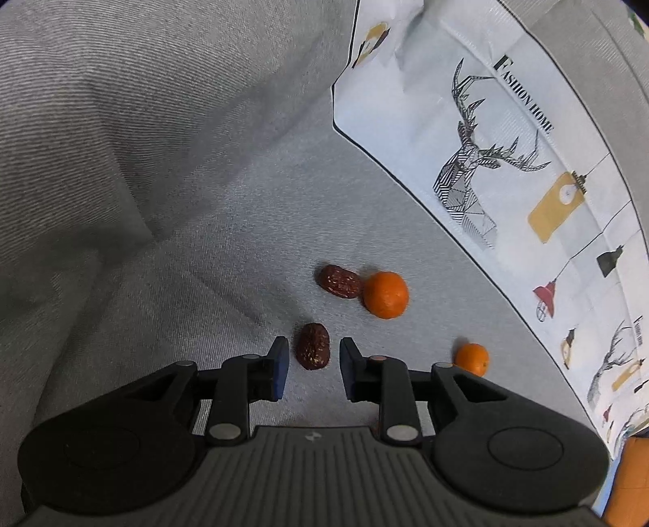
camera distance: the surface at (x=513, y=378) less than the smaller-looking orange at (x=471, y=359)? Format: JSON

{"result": false}

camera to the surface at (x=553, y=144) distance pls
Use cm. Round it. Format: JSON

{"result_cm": 30}

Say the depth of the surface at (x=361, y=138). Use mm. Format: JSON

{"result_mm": 298}

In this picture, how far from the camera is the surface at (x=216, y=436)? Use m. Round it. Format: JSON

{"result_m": 0.06}

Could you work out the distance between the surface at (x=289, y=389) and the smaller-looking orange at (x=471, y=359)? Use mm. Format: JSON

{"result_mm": 185}

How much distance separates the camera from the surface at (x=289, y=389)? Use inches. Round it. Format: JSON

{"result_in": 8}

